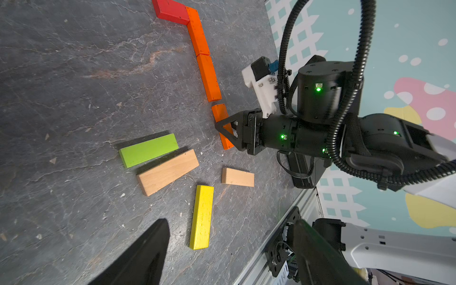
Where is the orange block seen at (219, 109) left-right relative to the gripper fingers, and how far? 2.1cm left.
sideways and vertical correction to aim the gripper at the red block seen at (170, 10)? 10.7cm left, 15.1cm up.
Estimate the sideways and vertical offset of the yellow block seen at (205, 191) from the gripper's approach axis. 4.2cm left, 11.0cm down.
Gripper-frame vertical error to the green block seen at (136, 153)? 2.4cm down.
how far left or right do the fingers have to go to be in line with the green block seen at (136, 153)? 12.2cm left.
